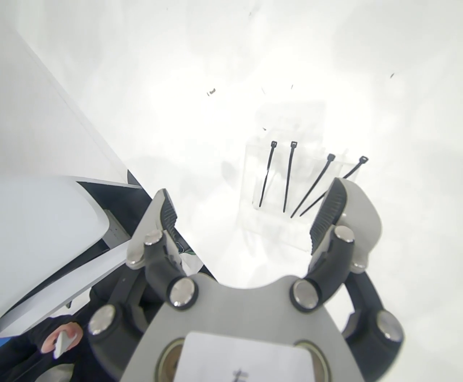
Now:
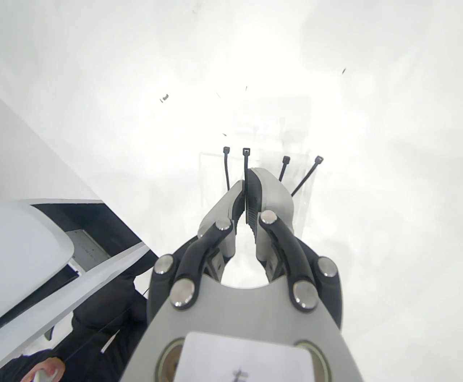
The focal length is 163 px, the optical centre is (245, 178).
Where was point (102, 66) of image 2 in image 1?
[156, 60]
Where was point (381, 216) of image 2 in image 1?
[414, 218]
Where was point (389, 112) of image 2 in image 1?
[435, 117]
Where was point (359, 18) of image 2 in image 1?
[414, 27]
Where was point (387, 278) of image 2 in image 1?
[412, 280]
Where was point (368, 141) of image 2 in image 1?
[410, 144]
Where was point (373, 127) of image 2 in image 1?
[417, 131]
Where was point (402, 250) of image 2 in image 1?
[431, 253]
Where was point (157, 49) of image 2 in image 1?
[210, 46]
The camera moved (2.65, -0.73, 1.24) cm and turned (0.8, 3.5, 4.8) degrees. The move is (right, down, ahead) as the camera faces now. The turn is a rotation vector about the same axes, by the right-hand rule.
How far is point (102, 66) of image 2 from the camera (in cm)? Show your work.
In image 1: (156, 60)
Lens distortion: small
Without the rotation = (156, 60) rotated by (-0.8, -3.5, -4.8) degrees = (134, 67)
Parallax in x = 134 - 102 = 32 px
Pixels from centre = 134 - 245 = -111 px
Depth = (focal length × move right - pixels from centre × move ahead) / parallax = (163 × 2.65 - (-111) × 1.24) / 32 = (431.95 - (-137.64)) / 32 = 569.59 / 32 = 17.8 cm
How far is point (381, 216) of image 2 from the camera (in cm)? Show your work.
In image 1: (414, 218)
Lens distortion: small
Without the rotation = (414, 218) rotated by (-0.8, -3.5, -4.8) degrees = (398, 205)
Parallax in x = 398 - 381 = 17 px
Pixels from centre = 398 - 245 = 153 px
Depth = (focal length × move right - pixels from centre × move ahead) / parallax = (163 × 2.65 - 153 × 1.24) / 17 = (431.95 - 189.72) / 17 = 242.23 / 17 = 14.2 cm
